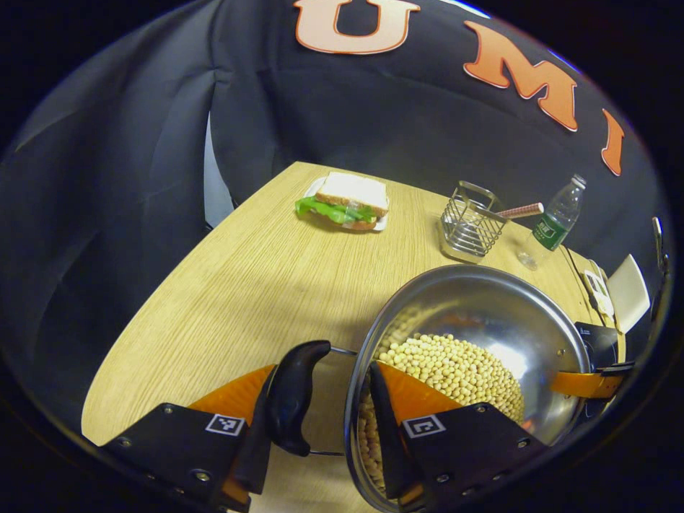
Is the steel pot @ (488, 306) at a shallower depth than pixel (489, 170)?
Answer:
Yes
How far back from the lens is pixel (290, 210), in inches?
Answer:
14.4in
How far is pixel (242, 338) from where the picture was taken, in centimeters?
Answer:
19.3cm
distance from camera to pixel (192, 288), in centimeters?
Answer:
22.2cm
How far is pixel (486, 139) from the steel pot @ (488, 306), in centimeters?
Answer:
45.0cm
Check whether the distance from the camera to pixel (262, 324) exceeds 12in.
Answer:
No
